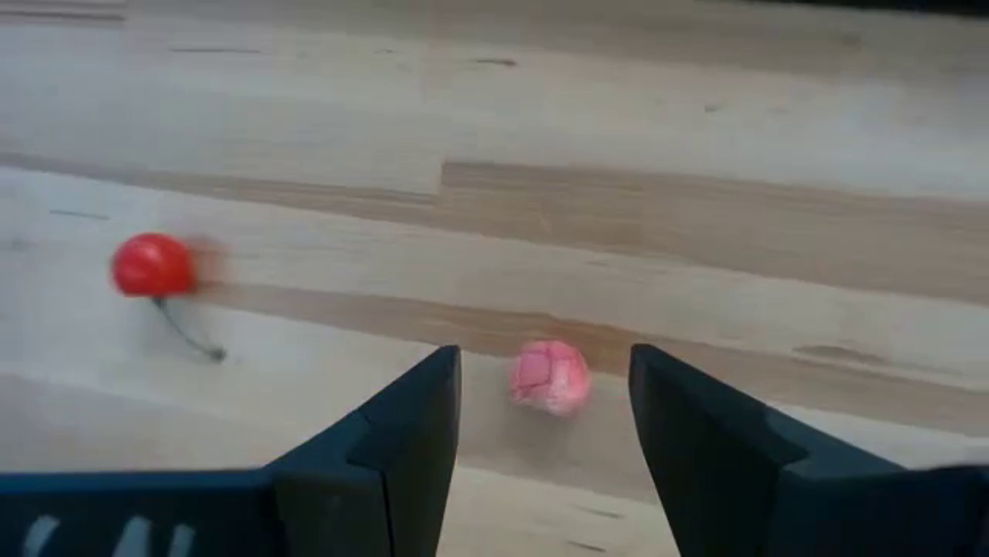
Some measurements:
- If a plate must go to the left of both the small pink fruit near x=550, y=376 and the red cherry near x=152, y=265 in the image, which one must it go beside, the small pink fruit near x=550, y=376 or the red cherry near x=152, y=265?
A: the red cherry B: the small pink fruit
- A
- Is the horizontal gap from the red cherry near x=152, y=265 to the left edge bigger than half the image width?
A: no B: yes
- A
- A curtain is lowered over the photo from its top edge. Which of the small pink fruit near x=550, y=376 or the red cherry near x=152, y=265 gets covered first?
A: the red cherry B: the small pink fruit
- A
